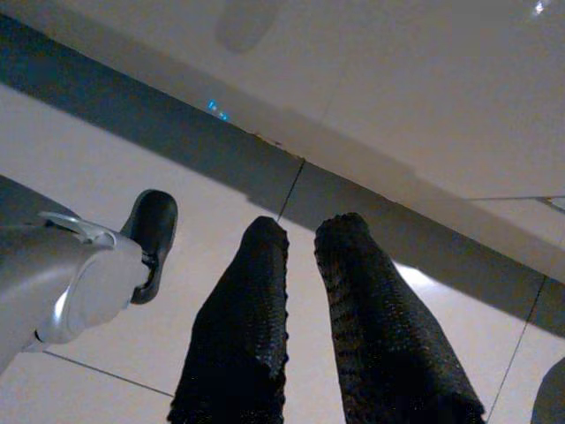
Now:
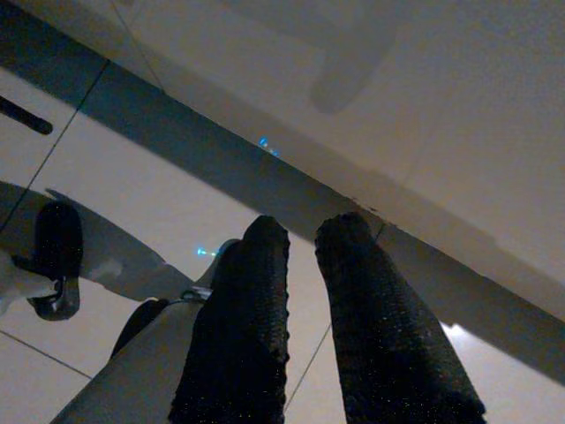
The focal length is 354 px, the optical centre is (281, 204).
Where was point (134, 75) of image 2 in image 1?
[15, 20]
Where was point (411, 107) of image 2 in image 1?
out of view
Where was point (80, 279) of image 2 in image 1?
out of view
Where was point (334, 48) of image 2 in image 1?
out of view
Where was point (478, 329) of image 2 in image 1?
[395, 254]
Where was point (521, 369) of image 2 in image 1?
[436, 287]
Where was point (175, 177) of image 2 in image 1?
[76, 129]
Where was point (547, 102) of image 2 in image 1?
out of view
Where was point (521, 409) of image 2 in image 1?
hidden
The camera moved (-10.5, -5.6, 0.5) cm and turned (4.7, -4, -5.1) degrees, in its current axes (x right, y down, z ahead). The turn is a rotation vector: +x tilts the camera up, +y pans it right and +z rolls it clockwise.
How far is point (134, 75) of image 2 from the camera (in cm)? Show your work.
Same point in image 1: (15, 20)
Lens distortion: small
Without the rotation = (15, 20) rotated by (-4.7, 4, 5.1) degrees = (75, 43)
Shift in x = 75 - 134 = -59 px
Pixels from centre = 75 - 281 = -206 px
Depth = (focal length × move right - pixels from centre × move ahead) / shift = (354 × (-10.5) - (-206) × 0.5) / (-59) = (-3717 - (-103)) / (-59) = -3614 / (-59) = 61.3 cm
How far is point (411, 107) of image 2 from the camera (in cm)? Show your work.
Same point in image 1: out of view, so can't triangulate
Depth ≈ 23.9 cm
